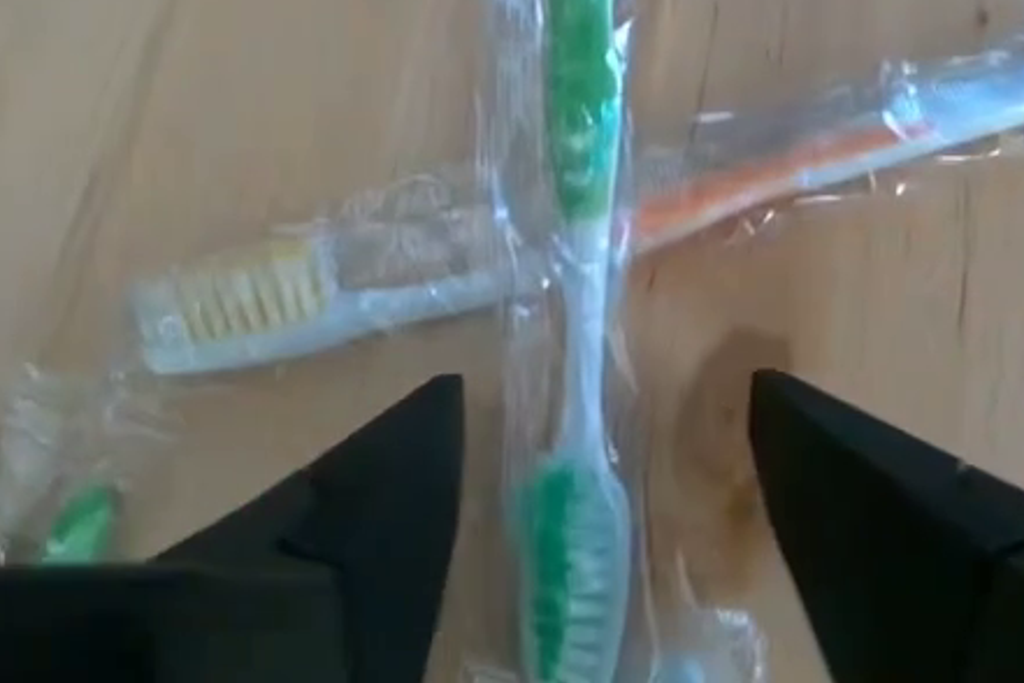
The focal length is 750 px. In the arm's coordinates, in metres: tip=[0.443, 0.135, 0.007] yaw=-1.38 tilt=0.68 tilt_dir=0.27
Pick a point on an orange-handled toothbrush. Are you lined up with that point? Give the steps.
Orange-handled toothbrush: at (776, 170)
Spot straight below the gripper: (619, 407)
Offset right in the picture ≈ 0.028 m
Offset up in the picture ≈ 0.040 m
Picture right, in the arm's axes = (cos(yaw), sin(yaw)) = (cos(-1.38), sin(-1.38)) = (0.190, -0.982)
Picture up, in the arm's axes = (-sin(yaw), cos(yaw)) = (0.982, 0.190)
Move = offset right × picture right + offset up × picture up = 0.028 × (0.190, -0.982) + 0.040 × (0.982, 0.190) = (0.045, -0.020) m
New position = tip + move = (0.443, 0.135) + (0.045, -0.020) = (0.488, 0.115) m
Distance to move = √(0.045² + (-0.020)²) = 0.049 m
Lined up (within 0.02 m)? 0.049 ≥ 0.02, so no
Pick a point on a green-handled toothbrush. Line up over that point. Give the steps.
Green-handled toothbrush: at (577, 249)
Spot straight below the gripper: (619, 407)
Offset right in the picture ≈ -0.006 m
Offset up in the picture ≈ 0.025 m
Picture right, in the arm's axes = (cos(yaw), sin(yaw)) = (cos(-1.38), sin(-1.38)) = (0.190, -0.982)
Picture up, in the arm's axes = (-sin(yaw), cos(yaw)) = (0.982, 0.190)
Move = offset right × picture right + offset up × picture up = -0.006 × (0.190, -0.982) + 0.025 × (0.982, 0.190) = (0.023, 0.011) m
New position = tip + move = (0.443, 0.135) + (0.023, 0.011) = (0.466, 0.146) m
Distance to move = √(0.023² + 0.011²) = 0.025 m
Already lined up (within 0.02 m)? 0.025 ≥ 0.02, so no
